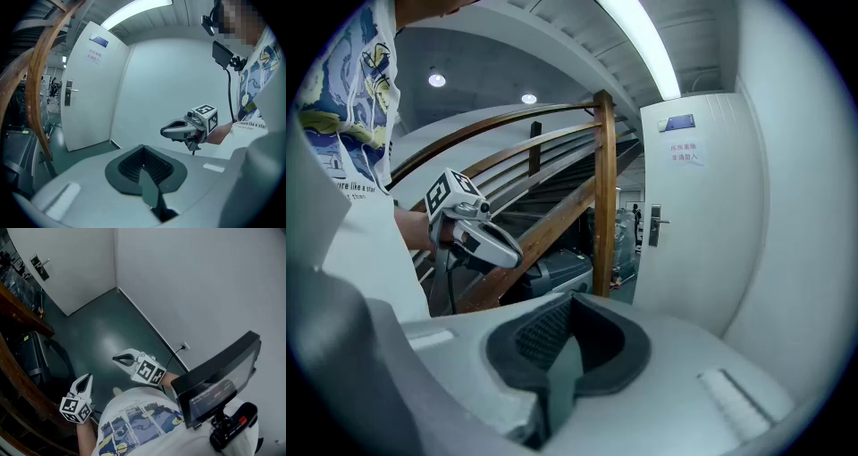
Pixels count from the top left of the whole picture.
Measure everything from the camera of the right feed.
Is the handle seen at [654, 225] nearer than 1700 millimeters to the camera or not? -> Yes.
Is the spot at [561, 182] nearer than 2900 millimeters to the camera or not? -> Yes.
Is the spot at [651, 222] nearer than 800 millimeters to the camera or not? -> No.
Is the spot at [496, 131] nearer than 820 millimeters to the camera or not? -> No.
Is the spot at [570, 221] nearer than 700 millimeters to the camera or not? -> No.
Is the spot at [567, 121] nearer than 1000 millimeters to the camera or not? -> No.
